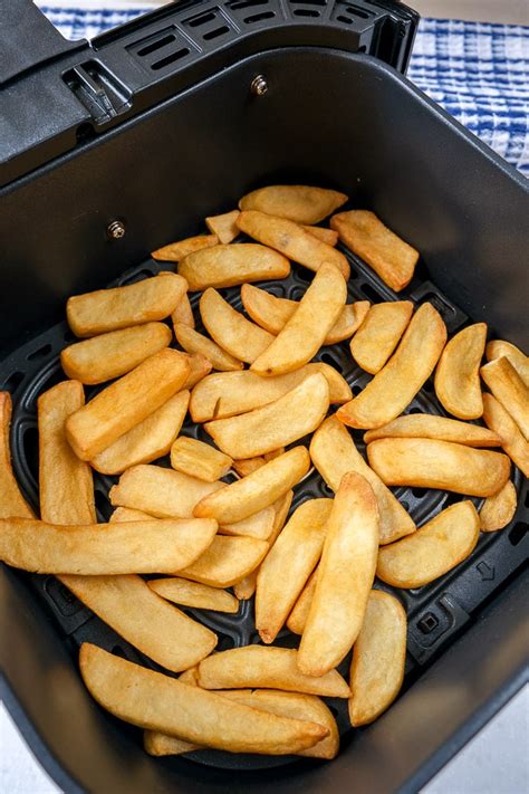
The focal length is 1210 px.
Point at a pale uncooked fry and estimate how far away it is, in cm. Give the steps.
Position in the image: (189, 708)
Edge pixels: (82, 672), (314, 744)
Span in pixels = √((314 - 82)² + (744 - 672)²) = 243 px
Actual span ≈ 9.5 cm
Distance = focal length · actual span / span in pixels = 1210 · 9.5 / 243 = 47.3 cm
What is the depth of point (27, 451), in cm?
55.6
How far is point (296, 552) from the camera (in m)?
0.511
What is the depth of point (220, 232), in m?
0.607
